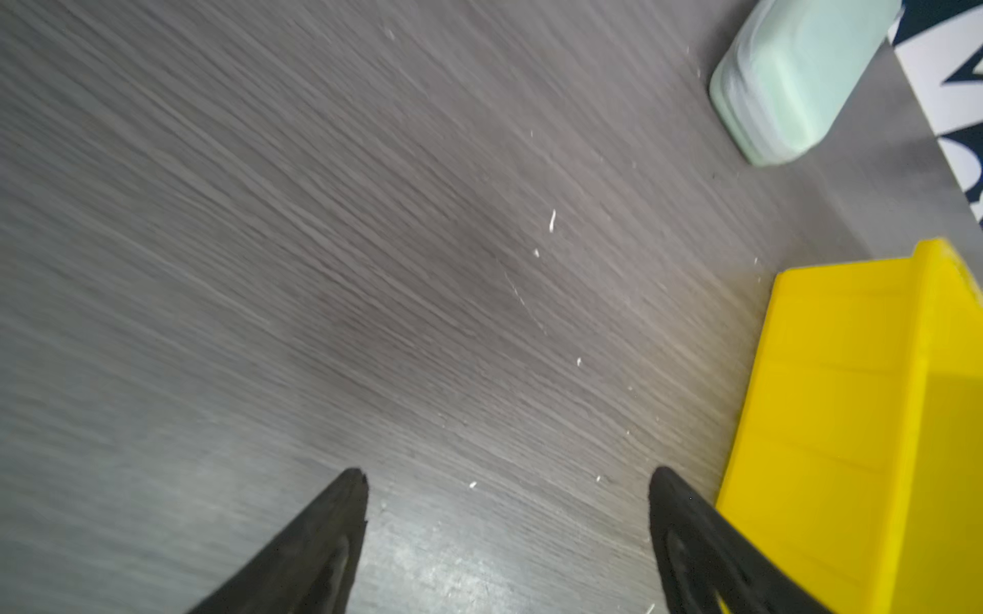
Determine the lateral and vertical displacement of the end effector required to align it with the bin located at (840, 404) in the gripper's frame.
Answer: right by 17.7 centimeters, down by 3.6 centimeters
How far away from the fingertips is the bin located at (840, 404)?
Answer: 19.4 centimeters
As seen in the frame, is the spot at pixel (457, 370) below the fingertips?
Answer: no
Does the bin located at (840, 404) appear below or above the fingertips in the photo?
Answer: above
